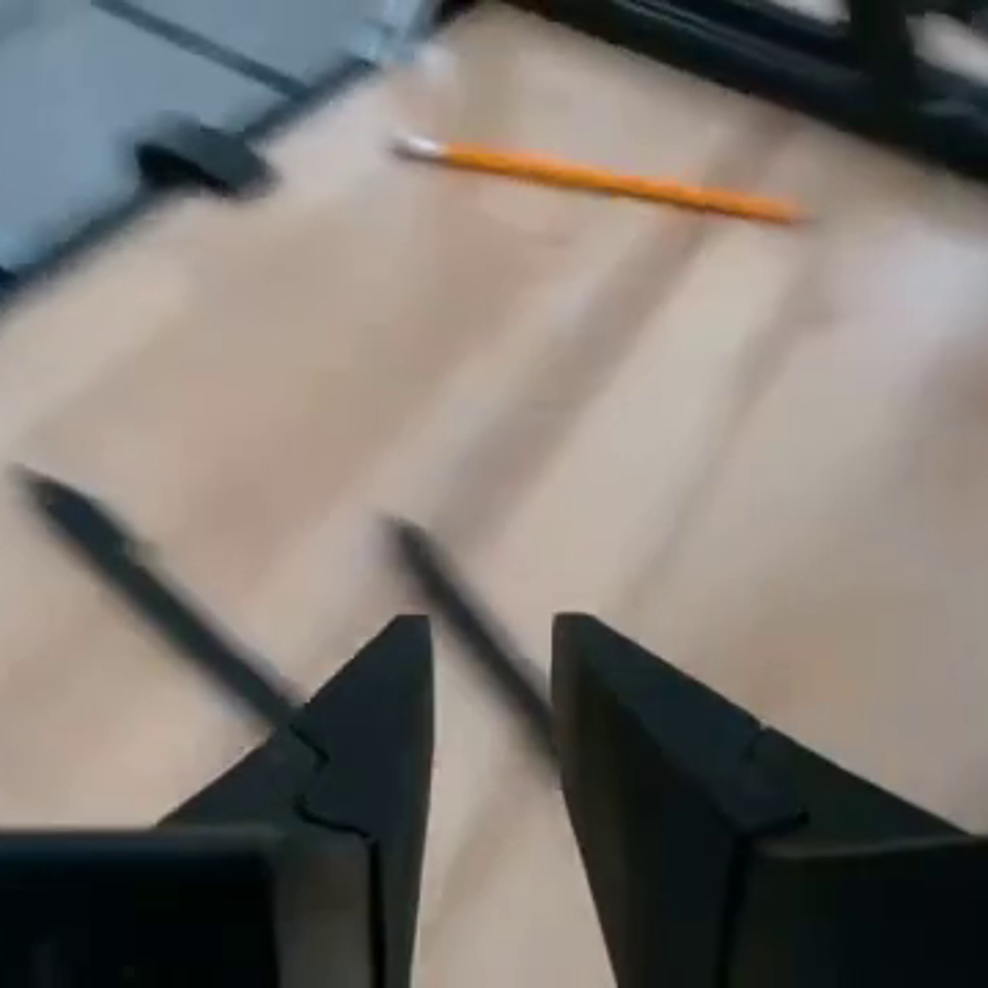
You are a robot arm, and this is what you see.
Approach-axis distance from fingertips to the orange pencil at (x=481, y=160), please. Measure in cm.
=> 31.9cm.
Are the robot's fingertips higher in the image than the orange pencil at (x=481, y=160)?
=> Nope.
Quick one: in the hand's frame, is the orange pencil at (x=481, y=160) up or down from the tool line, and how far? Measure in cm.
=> 5.8cm up.
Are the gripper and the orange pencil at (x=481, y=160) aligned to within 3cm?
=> Nope.
